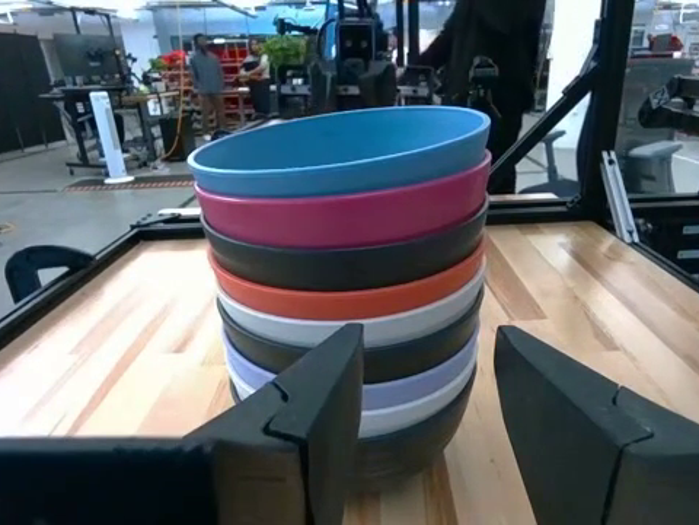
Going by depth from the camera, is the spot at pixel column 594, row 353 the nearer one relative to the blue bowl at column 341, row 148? no
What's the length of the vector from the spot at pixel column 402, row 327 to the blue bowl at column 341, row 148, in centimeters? Looks like 15.1 centimeters.
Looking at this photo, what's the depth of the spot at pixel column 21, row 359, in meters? I'd estimate 0.474 meters.
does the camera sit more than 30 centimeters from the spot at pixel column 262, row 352 no
